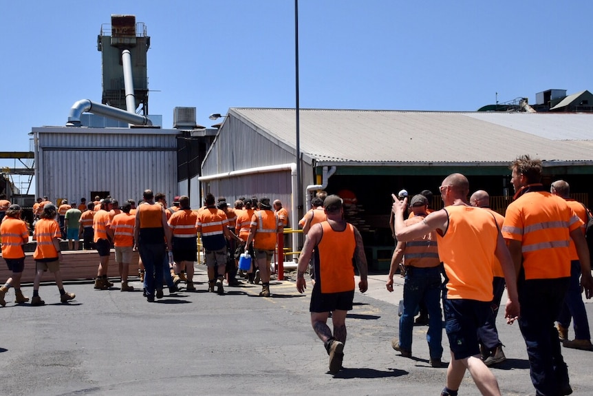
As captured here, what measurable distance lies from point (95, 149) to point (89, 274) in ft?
60.2

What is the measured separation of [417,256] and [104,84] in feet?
157

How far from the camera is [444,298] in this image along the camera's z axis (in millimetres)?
5824

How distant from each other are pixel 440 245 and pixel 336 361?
2119 millimetres

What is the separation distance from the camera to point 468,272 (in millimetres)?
5559

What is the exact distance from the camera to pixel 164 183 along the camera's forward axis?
35469mm

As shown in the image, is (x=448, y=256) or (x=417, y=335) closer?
(x=448, y=256)

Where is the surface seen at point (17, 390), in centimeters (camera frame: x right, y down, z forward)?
(-262, 180, 676)

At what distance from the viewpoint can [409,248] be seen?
26.7ft

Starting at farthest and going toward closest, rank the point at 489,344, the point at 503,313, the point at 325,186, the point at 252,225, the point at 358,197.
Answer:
the point at 358,197
the point at 325,186
the point at 252,225
the point at 503,313
the point at 489,344

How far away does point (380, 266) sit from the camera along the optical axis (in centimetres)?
1853

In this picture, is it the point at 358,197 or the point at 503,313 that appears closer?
the point at 503,313

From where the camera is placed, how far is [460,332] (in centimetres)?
551

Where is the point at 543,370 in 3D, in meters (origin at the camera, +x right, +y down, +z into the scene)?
(1.92, 1.34, 5.59)

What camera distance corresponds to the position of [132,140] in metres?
34.9

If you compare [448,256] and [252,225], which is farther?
[252,225]

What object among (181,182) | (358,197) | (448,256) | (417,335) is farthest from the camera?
(181,182)

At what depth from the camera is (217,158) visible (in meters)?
27.9

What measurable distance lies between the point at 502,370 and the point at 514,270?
2.15 m

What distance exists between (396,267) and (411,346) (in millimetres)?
944

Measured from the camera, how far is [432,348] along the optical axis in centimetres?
757

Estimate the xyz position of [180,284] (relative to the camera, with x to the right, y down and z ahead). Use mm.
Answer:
(-2668, 1979, 16594)

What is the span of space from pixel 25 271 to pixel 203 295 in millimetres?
4689
